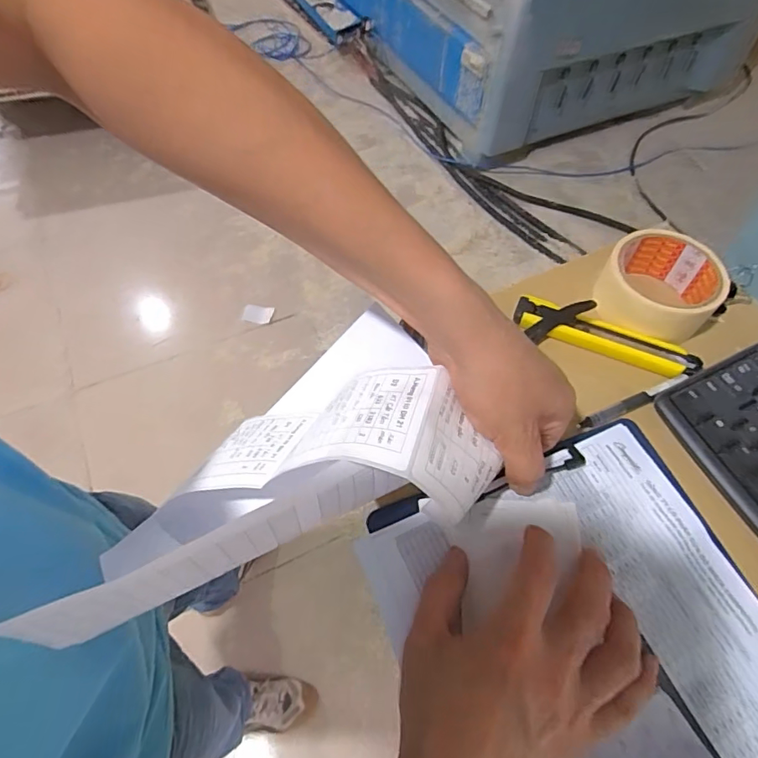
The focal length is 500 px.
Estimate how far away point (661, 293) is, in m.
0.408
